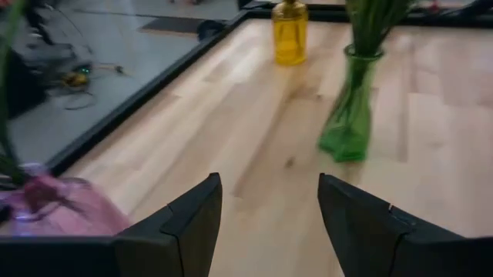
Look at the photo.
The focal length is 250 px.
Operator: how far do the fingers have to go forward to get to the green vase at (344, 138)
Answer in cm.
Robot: 17.2 cm.
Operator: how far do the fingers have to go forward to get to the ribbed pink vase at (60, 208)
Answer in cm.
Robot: 4.5 cm.
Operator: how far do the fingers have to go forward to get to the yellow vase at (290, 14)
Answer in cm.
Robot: 39.0 cm.
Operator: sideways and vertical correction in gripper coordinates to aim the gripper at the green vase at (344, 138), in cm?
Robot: 9.9 cm right and 3.9 cm down.
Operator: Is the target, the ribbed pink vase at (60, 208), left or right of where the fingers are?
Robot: Left.
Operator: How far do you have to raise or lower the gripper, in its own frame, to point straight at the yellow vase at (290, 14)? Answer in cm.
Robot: 11.6 cm up.
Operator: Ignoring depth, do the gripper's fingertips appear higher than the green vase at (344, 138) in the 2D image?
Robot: No.
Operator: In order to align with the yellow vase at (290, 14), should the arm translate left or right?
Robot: Right.
